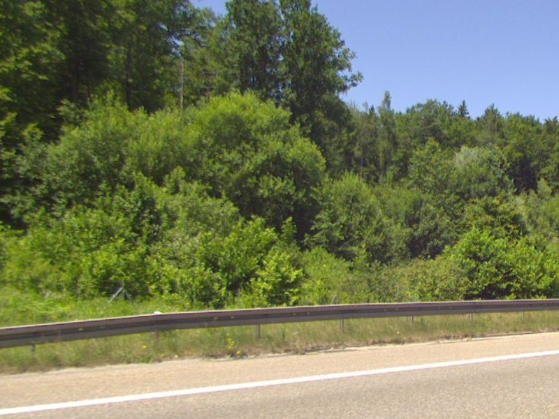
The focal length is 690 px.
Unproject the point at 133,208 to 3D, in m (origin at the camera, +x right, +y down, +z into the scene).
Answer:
(-5.98, 0.04, 31.37)

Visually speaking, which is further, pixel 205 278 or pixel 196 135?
pixel 196 135

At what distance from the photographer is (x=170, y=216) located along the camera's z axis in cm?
3862

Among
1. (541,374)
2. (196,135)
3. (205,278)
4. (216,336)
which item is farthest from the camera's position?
(196,135)

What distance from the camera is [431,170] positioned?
2272 inches

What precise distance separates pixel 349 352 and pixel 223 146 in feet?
104

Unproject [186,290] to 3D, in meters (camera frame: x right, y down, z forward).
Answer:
(-3.29, 2.90, 26.67)

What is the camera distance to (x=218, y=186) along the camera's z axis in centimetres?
4240

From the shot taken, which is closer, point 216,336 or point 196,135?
point 216,336

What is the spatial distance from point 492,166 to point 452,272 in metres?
37.2

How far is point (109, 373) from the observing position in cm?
1082

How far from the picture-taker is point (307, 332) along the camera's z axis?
46.4 feet

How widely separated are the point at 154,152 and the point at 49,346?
30416mm

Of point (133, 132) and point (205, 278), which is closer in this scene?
point (205, 278)

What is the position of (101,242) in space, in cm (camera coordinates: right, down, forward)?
(-682, 133, 2932)

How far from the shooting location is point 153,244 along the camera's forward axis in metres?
31.1

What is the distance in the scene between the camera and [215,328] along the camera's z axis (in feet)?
43.2

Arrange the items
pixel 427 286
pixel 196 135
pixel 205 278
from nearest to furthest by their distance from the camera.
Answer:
pixel 205 278, pixel 427 286, pixel 196 135

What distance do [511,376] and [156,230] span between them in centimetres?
2403

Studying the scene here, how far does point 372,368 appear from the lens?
10549 millimetres

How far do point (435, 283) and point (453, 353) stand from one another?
21.1 metres

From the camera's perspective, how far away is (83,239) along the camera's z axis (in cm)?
2765

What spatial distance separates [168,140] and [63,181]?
609cm
